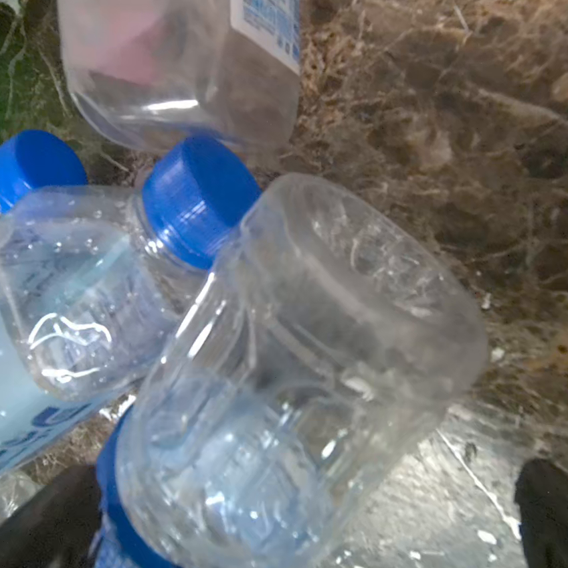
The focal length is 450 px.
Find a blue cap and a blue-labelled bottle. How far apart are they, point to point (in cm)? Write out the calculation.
Blue cap: at (200, 190), depth ~ 11.0 cm
Blue-labelled bottle: at (53, 321), depth ~ 11.7 cm
Difference in the image plane ~ 5.1 cm
Depth difference = 11.7 - 11.0 = 0.7 cm
Distance = sqrt(difference in the image plane**2 + depth difference**2) = sqrt(5.1**2 + 0.7**2) = 5.1 cm
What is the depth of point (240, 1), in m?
0.10
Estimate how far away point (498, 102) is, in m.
0.12
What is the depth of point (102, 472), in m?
0.10
